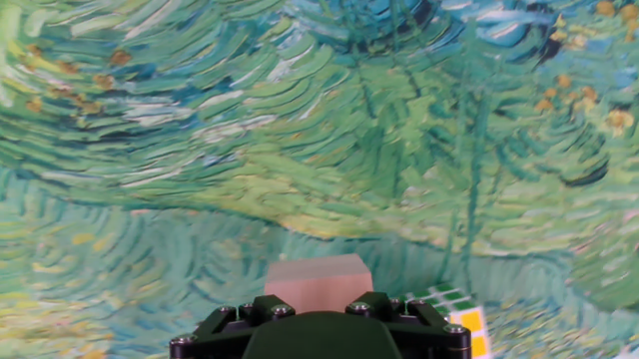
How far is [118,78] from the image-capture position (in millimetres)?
327

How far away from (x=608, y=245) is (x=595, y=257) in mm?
15

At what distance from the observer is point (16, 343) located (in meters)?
0.337

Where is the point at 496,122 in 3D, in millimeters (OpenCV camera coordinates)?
(137, -50, 357)

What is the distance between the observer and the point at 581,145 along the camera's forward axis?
1.204 ft

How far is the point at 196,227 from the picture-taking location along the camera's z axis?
344mm

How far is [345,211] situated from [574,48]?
22.2 cm

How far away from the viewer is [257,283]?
0.352 meters

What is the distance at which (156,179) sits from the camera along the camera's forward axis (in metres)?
0.337

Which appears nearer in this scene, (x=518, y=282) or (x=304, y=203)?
(x=304, y=203)

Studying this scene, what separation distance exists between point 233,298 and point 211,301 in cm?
1.7

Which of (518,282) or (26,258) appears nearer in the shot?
(26,258)

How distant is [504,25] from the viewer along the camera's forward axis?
1.149ft

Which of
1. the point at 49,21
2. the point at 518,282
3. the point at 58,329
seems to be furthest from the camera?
the point at 518,282

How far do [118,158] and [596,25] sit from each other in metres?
0.382

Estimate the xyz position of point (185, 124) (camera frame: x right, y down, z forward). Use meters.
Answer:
(-0.102, -0.046, 0.335)

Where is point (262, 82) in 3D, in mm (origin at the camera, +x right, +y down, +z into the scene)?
(-46, -77, 337)

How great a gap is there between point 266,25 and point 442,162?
171mm

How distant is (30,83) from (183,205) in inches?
5.39

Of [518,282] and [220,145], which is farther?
[518,282]

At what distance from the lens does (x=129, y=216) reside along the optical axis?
1.103 feet

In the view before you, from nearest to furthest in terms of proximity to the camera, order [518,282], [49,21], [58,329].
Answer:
[49,21], [58,329], [518,282]

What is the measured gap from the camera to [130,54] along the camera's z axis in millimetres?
327
